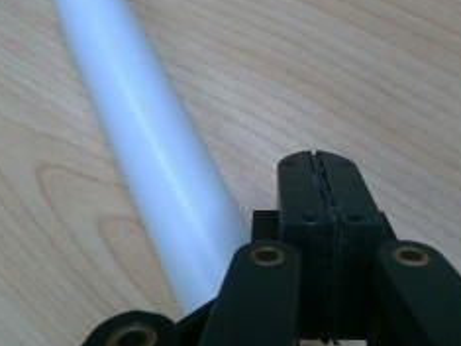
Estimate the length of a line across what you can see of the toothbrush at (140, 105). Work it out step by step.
True size ≈ 2.5 cm
Opposite edges: (100, 123), (174, 91)
Size in pixels = sqrt((174 - 100)^2 + (123 - 91)^2) = 81 px
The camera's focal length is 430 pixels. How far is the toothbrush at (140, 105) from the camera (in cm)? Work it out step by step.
Depth = focal length * true size / size in pixels = 430 * 2.5 / 81 = 13.3 cm
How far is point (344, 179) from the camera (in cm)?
9.1
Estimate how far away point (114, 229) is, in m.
0.131
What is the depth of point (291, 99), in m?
0.147
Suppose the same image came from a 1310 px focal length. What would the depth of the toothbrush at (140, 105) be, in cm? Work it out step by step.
Depth = focal length * true size / size in pixels = 1310 * 2.5 / 81 = 40.4 cm
